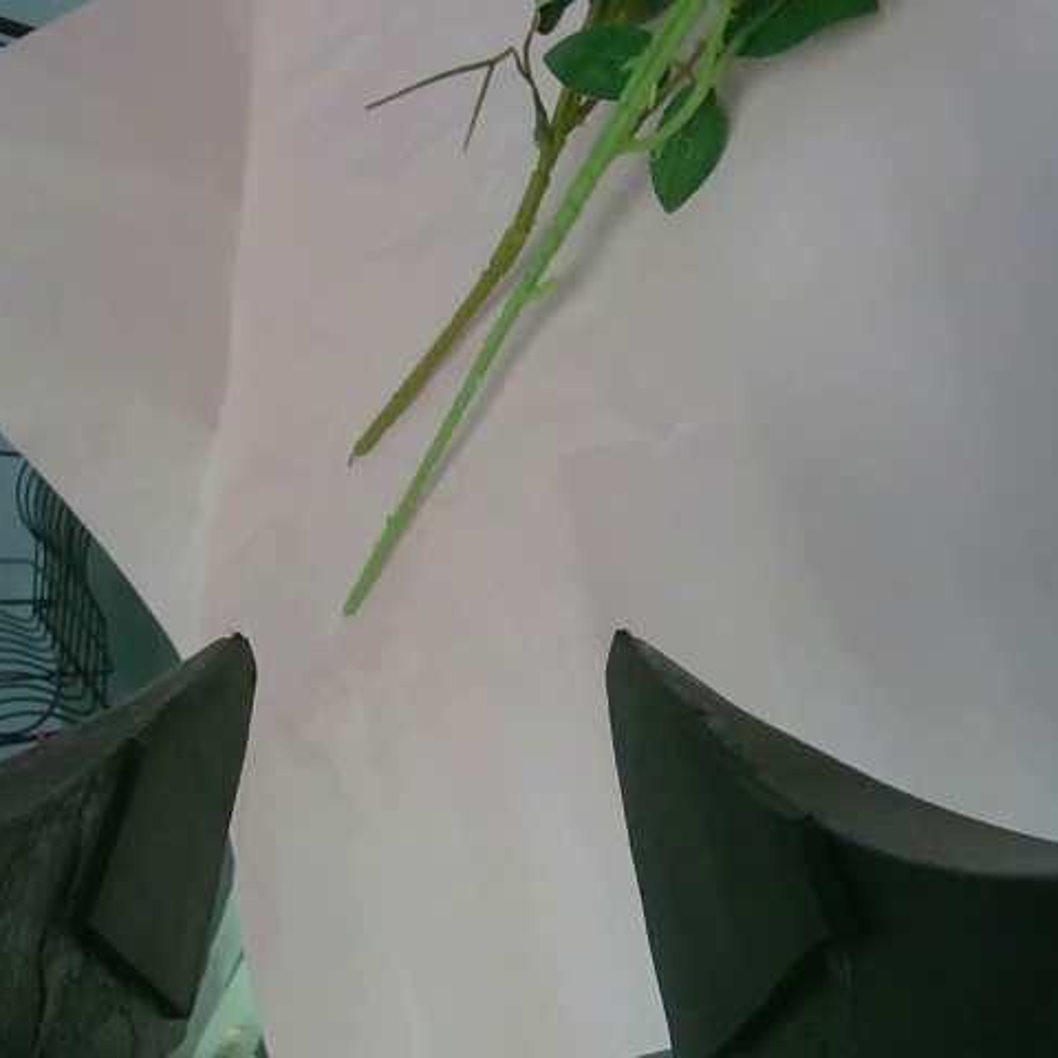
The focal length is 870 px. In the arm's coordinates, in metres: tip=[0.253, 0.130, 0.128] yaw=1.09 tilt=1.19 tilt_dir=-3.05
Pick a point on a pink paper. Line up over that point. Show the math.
Pink paper: at (849, 441)
Spot straight below the gripper: (797, 624)
Gap right in the image ≈ 0.015 m
Gap up in the image ≈ 0.045 m
Image right, in the arm's axes = (cos(yaw), sin(yaw)) = (cos(1.09), sin(1.09)) = (0.462, 0.887)
Image up, in the arm's axes = (-sin(yaw), cos(yaw)) = (-0.887, 0.462)
Move = gap right × image right + gap up × image up = 0.015 × (0.462, 0.887) + 0.045 × (-0.887, 0.462) = (-0.033, 0.034) m
New position = tip + move = (0.253, 0.130) + (-0.033, 0.034) = (0.220, 0.164) m
Length of the move = √((-0.033)² + 0.034²) = 0.047 m
Lined up before the move (within 0.02 m)? 0.047 ≥ 0.02, so no
